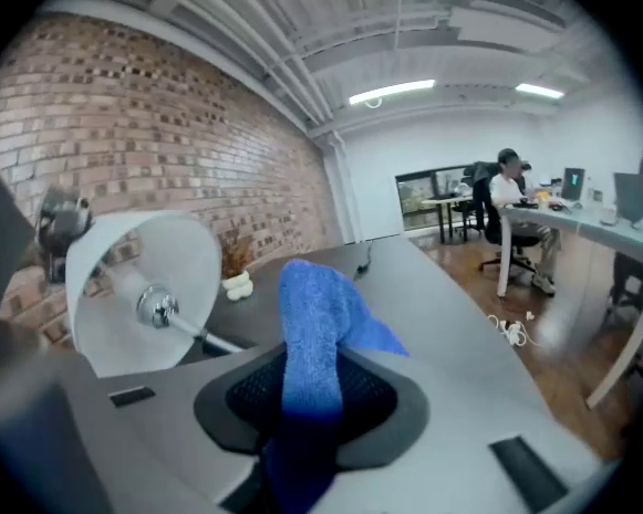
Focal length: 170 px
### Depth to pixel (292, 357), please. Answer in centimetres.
8.3 centimetres from the camera.

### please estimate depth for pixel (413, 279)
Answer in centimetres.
Approximately 39.3 centimetres.

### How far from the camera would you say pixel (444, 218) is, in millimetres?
2974 millimetres from the camera.

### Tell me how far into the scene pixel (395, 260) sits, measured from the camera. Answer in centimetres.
Looks like 53.9 centimetres.

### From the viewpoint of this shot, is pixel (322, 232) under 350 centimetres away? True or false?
True.

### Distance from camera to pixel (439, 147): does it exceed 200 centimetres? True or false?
True.

